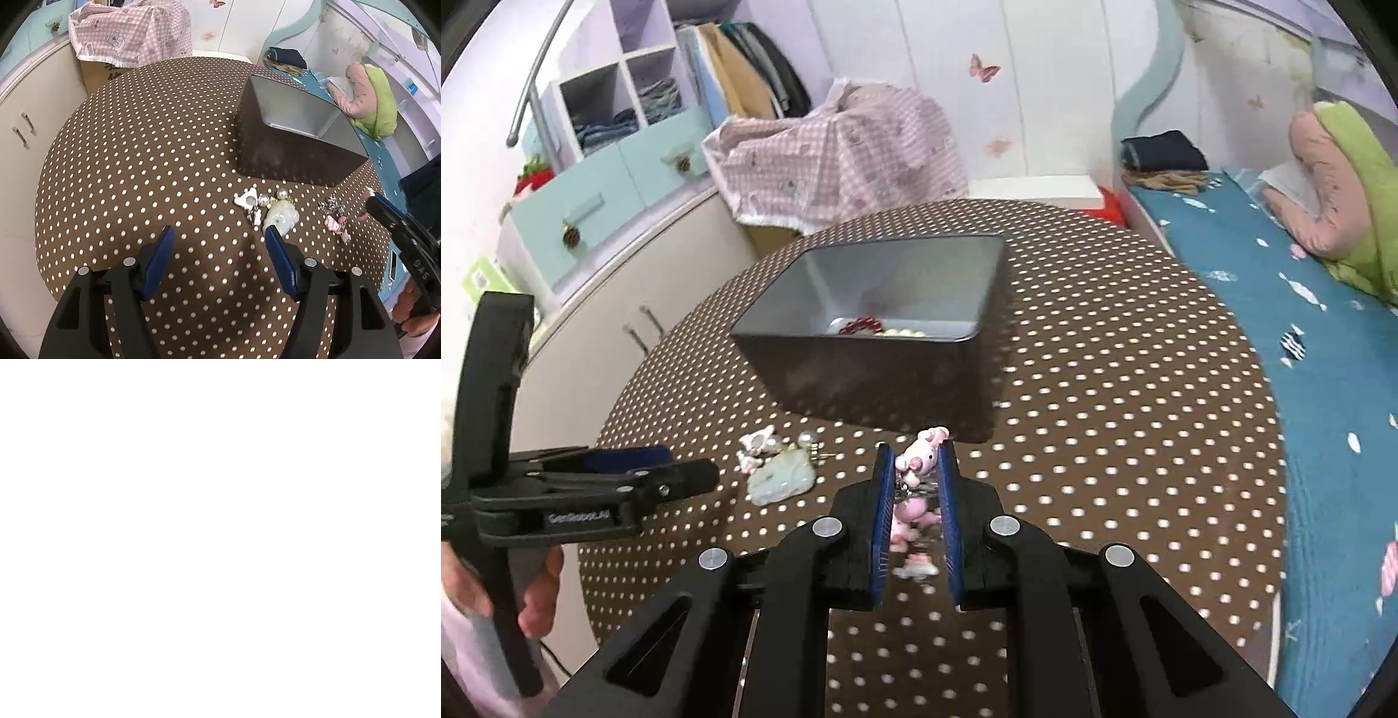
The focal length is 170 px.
<question>Checking: how far is the pale jade pendant at pixel 281,217 from my camera right now? Spell it out.</question>
<answer>fifteen centimetres</answer>
<question>what is distance between the white charm at pixel 248,199 and the round table at pixel 138,166
Spell it out.</question>
<answer>eleven centimetres</answer>
<question>Estimate the distance from the camera to the white charm at pixel 248,199. Spell it out.</question>
<answer>fifteen centimetres</answer>
<question>Distance of the round table at pixel 138,166 from the lens? Spell it out.</question>
<answer>fifteen centimetres</answer>
<question>Now determine: the surface at 162,145 or the surface at 296,152, which is farther from the camera?</question>
<answer>the surface at 162,145</answer>
<question>Along the optical axis, what's the offset from the surface at 250,136 to the surface at 272,194? Spell it out.</question>
<answer>three centimetres</answer>
<question>What distance separates the surface at 329,186 from the camera? Spell it out.</question>
<answer>nineteen centimetres</answer>
<question>How far is the surface at 296,152 to the pale jade pendant at pixel 281,217? Spell it out.</question>
<answer>six centimetres</answer>
